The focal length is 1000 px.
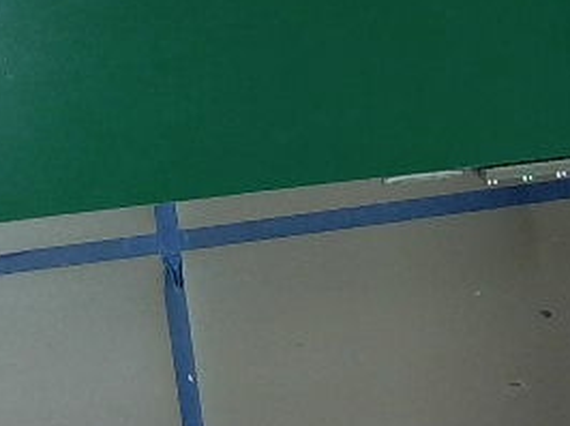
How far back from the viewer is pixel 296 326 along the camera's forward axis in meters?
0.482

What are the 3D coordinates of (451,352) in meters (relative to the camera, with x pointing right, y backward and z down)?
(0.080, -0.489, 0.067)

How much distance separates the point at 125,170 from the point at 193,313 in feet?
0.363

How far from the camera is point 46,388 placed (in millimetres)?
486

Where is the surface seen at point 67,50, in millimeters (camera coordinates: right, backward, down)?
(-83, -379, -62)

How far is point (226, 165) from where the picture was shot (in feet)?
1.284

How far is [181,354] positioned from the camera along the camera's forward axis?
48.4 cm

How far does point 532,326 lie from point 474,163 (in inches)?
4.99

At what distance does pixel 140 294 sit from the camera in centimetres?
47.5

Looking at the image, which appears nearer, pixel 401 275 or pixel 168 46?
pixel 168 46

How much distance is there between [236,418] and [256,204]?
0.350 feet

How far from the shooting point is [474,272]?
1.573 ft

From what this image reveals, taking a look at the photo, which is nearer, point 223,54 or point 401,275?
point 223,54

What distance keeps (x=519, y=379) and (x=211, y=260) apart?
0.531ft

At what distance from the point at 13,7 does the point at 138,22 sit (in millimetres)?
47

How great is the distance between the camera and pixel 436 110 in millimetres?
389

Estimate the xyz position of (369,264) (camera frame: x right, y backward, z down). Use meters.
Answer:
(0.040, -0.476, 0.024)

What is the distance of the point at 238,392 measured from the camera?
1.607ft

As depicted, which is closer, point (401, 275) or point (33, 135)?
point (33, 135)

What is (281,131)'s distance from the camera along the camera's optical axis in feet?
1.276

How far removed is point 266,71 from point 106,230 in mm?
128
